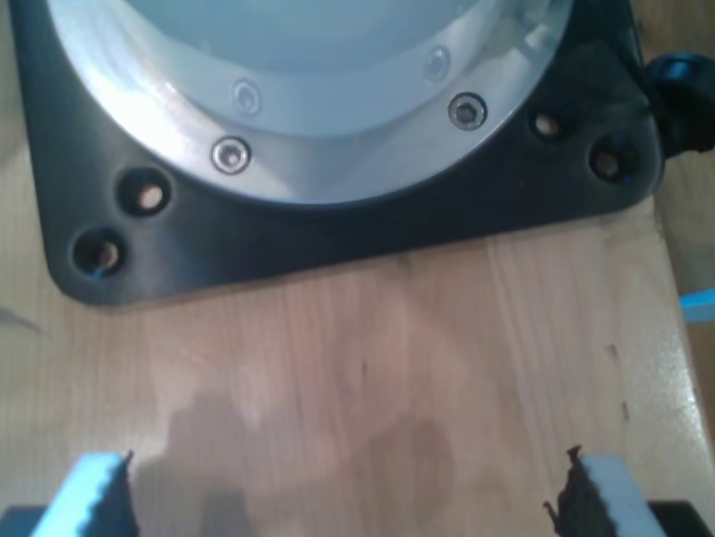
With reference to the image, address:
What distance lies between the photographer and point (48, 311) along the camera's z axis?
17.9 cm

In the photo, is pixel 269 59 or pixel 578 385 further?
pixel 578 385

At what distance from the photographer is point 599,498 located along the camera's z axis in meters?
0.11

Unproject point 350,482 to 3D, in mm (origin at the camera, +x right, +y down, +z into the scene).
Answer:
(-2, 50, 176)

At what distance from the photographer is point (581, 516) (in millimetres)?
117

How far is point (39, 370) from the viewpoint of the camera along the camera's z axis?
178 mm

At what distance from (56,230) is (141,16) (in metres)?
0.08

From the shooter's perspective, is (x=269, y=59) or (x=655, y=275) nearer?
(x=269, y=59)

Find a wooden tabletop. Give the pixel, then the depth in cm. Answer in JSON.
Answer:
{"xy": [400, 368], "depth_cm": 17.9}

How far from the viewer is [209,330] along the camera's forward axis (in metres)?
0.18

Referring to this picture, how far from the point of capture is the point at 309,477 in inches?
6.93

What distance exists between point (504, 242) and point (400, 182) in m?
0.04

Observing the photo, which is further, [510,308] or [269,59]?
[510,308]

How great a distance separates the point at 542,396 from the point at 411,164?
65mm

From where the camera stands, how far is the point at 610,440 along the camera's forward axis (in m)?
0.18

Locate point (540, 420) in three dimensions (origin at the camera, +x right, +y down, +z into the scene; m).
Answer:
(0.044, 0.036, 0.178)

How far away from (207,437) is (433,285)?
2.55 inches

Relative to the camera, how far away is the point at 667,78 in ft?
0.60

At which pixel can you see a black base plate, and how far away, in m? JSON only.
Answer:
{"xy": [340, 237], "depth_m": 0.178}
